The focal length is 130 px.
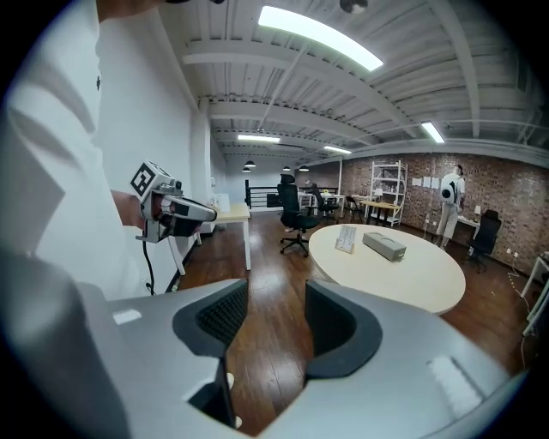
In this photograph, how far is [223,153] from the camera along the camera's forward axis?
5.308 metres

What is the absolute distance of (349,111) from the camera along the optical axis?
2.361 meters

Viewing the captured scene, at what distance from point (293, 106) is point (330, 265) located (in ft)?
11.299

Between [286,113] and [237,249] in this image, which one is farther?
[286,113]

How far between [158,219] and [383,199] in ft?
16.251

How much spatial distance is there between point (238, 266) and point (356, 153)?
571.3cm

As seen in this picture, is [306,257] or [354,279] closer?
[354,279]

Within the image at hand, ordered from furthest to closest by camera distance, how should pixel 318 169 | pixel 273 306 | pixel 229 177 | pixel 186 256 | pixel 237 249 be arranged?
1. pixel 318 169
2. pixel 229 177
3. pixel 237 249
4. pixel 186 256
5. pixel 273 306

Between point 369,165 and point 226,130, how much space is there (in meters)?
5.297

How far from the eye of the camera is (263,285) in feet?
4.464

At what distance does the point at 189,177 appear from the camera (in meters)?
2.008

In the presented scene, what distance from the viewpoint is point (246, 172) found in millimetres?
5714

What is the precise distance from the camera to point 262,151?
5525 millimetres

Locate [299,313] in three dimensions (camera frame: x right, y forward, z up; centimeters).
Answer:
(21.6, 101.1, -86.6)

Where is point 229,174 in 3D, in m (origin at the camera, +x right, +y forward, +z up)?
(-2.138, 5.597, 2.010)

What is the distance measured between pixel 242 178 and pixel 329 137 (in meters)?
4.091

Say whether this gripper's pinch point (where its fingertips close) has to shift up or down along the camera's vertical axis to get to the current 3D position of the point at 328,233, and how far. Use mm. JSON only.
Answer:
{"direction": "down", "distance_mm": 65}

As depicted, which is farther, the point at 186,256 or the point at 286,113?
the point at 286,113

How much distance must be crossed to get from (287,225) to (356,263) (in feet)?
4.736

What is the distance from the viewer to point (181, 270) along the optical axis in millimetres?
1373

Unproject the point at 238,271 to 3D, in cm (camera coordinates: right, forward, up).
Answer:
(-48.6, 159.3, -69.9)

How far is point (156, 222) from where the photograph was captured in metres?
0.207

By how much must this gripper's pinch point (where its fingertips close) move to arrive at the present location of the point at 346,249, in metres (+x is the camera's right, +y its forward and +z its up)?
(0.403, 0.562, -0.127)

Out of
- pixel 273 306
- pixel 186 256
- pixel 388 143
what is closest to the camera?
pixel 273 306

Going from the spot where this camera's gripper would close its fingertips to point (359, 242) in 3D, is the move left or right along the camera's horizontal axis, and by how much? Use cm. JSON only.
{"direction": "right", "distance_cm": 56.8}

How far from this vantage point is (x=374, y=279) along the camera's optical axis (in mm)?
427

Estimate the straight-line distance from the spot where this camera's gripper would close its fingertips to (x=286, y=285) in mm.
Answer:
1465
